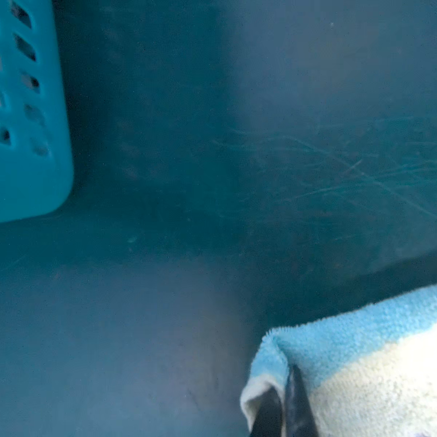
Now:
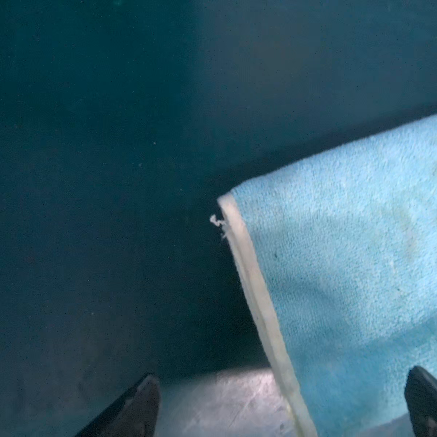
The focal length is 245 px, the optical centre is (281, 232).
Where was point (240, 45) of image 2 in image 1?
[269, 278]
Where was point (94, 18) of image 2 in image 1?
[116, 273]
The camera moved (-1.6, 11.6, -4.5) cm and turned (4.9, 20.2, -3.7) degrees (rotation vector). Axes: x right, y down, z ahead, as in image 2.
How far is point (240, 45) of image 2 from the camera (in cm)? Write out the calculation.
Match in image 1: (269, 278)
Lens distortion: small, but non-square pixels can throw off triangulation
Estimated depth ≈ 13.0 cm
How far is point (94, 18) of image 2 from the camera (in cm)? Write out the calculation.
Match in image 1: (116, 273)
Lens distortion: small, but non-square pixels can throw off triangulation
Estimated depth ≈ 11.9 cm
